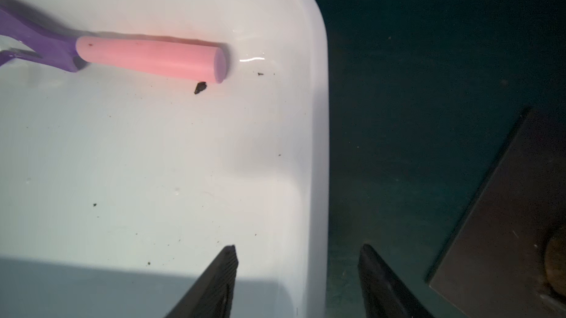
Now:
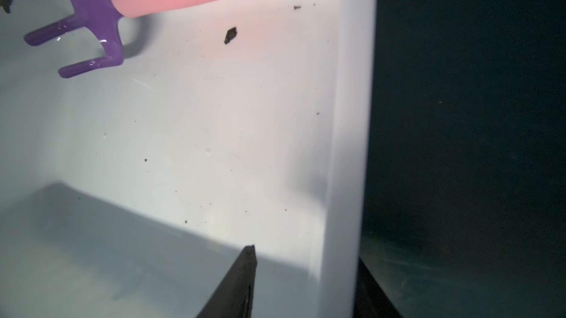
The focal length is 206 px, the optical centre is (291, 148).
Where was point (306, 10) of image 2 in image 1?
[268, 77]
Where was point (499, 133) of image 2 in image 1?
[388, 166]
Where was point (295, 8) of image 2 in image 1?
[258, 74]
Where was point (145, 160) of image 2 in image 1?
[94, 205]
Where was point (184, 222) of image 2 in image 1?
[147, 263]
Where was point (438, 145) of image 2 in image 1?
[358, 175]
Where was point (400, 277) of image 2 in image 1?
[341, 269]
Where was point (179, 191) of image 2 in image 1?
[140, 230]
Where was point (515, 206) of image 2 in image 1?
[399, 209]
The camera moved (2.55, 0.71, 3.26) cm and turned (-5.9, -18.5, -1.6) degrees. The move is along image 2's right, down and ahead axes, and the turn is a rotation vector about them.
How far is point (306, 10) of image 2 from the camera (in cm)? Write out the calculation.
Match in image 1: (268, 77)
Lens distortion: small, but non-square pixels can throw off triangulation
Estimated depth ~ 11.4 cm
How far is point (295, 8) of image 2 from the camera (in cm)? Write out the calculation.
Match in image 1: (258, 74)
Lens distortion: small, but non-square pixels can throw off triangulation
Estimated depth ~ 11.8 cm
